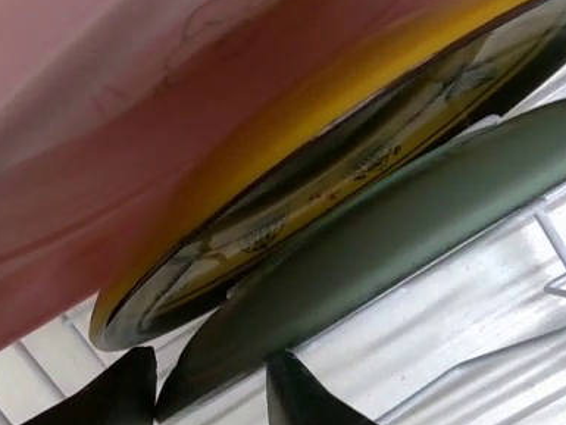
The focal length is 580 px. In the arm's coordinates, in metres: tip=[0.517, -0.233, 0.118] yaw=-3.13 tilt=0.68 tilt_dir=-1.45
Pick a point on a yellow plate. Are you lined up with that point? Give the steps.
Yellow plate: at (400, 66)
Where the gripper would land if it went straight down: (207, 359)
Error right in the picture ≈ 0.036 m
Error up in the picture ≈ 0.063 m
Picture right, in the arm's axes = (cos(yaw), sin(yaw)) = (cos(-3.13), sin(-3.13)) = (-1.000, -0.012)
Picture up, in the arm's axes = (-sin(yaw), cos(yaw)) = (0.012, -1.000)
Move = error right · picture right + error up · picture up = 0.036 · (-1.000, -0.012) + 0.063 · (0.012, -1.000) = (-0.035, -0.063) m
New position = tip + move = (0.517, -0.233) + (-0.035, -0.063) = (0.482, -0.296) m
Distance to move = √((-0.035)² + (-0.063)²) = 0.072 m
Lined up (within 0.02 m)? 0.072 ≥ 0.02, so no
